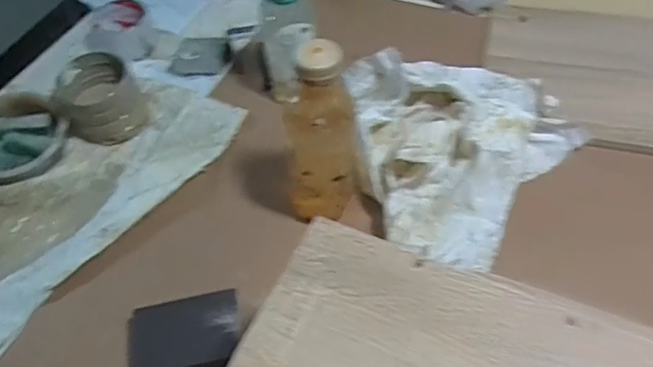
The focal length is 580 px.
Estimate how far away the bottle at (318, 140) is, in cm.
54.9
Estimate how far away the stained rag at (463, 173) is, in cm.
61.1
